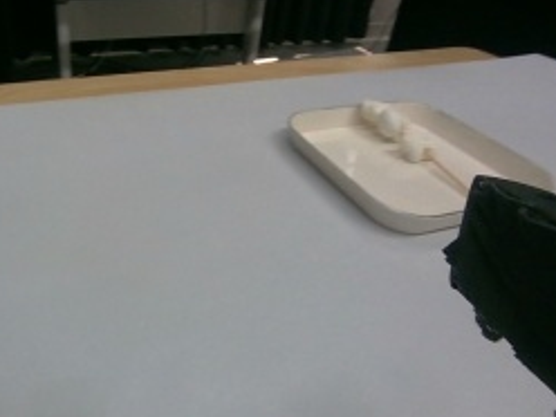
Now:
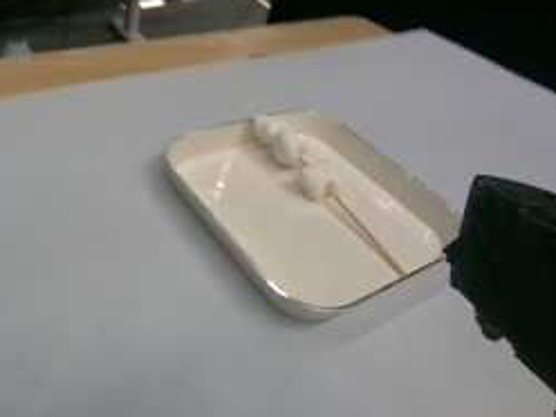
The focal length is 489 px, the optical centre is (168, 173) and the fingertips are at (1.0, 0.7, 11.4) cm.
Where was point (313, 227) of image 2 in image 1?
[413, 181]
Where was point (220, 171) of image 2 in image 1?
[333, 140]
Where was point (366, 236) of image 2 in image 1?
[459, 187]
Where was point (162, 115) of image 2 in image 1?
[285, 105]
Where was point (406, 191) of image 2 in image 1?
[497, 156]
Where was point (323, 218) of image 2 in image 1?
[422, 175]
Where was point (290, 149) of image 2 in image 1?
[393, 123]
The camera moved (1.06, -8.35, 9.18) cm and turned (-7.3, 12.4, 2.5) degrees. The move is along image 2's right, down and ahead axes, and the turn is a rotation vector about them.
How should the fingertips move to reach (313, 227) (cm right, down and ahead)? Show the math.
Match in image 1: (413, 181)
Lens distortion: small
With the camera's turn undone = (413, 181) rotated by (7.3, -12.4, -2.5) degrees = (292, 112)
Shift in y = 112 - 227 = -115 px
Pixels from centre = 112 - 173 = -61 px
Depth = (focal length * move down - pixels from centre * move ahead) / shift = (489 * (-8.35) - (-61) * 9.18) / (-115) = (-4083.15 - (-559.98)) / (-115) = -3523.17 / (-115) = 30.6 cm
Right of the camera = (x - centre x) * depth / focal length = (313 - 168) * 30.6 / 489 = 9.1 cm
Down from the camera = (y - centre y) * depth / focal length = (227 - 173) * 30.6 / 489 = 3.4 cm
From the fingertips = (right, down, depth) - fingertips = (9.1, 3.4, 30.6) - (1.0, 0.7, 11.4) = (8.1, 2.7, 19.2) cm
Is that point where the fingertips would close? no
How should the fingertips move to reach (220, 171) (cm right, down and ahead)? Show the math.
Match in image 1: (333, 140)
Lens distortion: small
With the camera's turn undone = (333, 140) rotated by (7.3, -12.4, -2.5) degrees = (220, 75)
Shift in y = 75 - 171 = -96 px
Pixels from centre = 75 - 173 = -98 px
Depth = (focal length * move down - pixels from centre * move ahead) / shift = (489 * (-8.35) - (-98) * 9.18) / (-96) = (-4083.15 - (-899.64)) / (-96) = -3183.51 / (-96) = 33.2 cm
Right of the camera = (x - centre x) * depth / focal length = (220 - 168) * 33.2 / 489 = 3.5 cm
Down from the camera = (y - centre y) * depth / focal length = (171 - 173) * 33.2 / 489 = -0.1 cm
From the fingertips = (right, down, depth) - fingertips = (3.5, -0.1, 33.2) - (1.0, 0.7, 11.4) = (2.5, -0.8, 21.8) cm
Is that point where the fingertips would close? no
